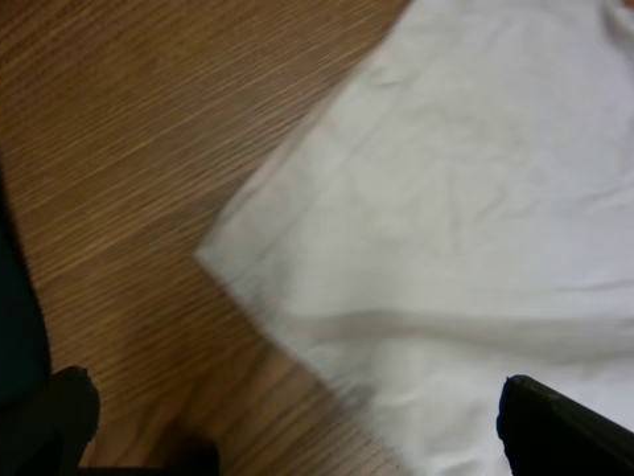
Along the approach direction, how far must the gripper still advance to reach the cloth at <462, 242> in m?
around 0.15 m
Determine the left-right offset of the cloth at <462, 242> from the fingertips. (in m)
right by 0.10 m
